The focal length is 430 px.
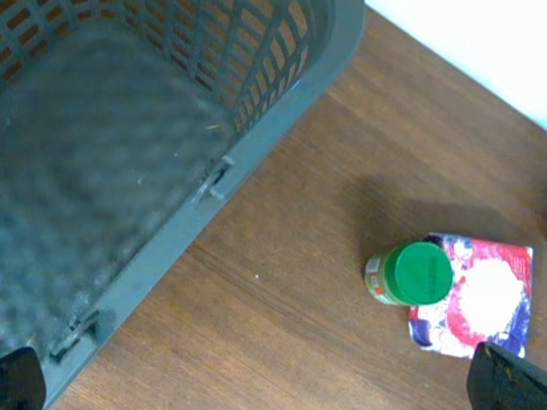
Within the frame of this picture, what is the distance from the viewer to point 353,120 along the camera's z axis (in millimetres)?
567

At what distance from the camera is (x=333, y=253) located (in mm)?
525

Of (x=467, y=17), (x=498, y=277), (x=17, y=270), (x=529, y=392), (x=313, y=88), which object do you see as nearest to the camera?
(x=529, y=392)

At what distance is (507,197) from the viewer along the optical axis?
1.923 feet

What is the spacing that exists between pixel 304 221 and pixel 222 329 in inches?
6.24

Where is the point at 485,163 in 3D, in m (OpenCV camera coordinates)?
(0.285, -0.056, 0.591)

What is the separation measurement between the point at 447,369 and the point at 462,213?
196 mm

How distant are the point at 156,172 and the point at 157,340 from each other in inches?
7.26

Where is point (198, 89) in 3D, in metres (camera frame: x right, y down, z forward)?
(-0.086, -0.133, 0.499)

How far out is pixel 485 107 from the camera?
0.609m

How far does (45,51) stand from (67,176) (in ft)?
0.473

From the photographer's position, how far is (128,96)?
1.602 ft

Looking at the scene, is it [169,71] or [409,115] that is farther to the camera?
[409,115]

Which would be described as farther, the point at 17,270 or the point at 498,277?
the point at 498,277

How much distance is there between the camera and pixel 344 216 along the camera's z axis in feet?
1.762

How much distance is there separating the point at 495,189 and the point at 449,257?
15.6 centimetres

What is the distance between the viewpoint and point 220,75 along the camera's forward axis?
0.453 m

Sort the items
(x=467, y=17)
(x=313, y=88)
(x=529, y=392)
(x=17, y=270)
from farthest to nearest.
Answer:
1. (x=467, y=17)
2. (x=17, y=270)
3. (x=313, y=88)
4. (x=529, y=392)

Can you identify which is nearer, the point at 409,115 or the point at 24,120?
the point at 24,120

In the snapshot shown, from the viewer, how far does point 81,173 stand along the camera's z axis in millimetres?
462

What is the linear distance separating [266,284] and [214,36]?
10.67 inches

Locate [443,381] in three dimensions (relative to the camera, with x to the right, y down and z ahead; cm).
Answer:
(20.4, 21.2, 51.6)

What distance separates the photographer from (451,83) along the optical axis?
0.607 meters
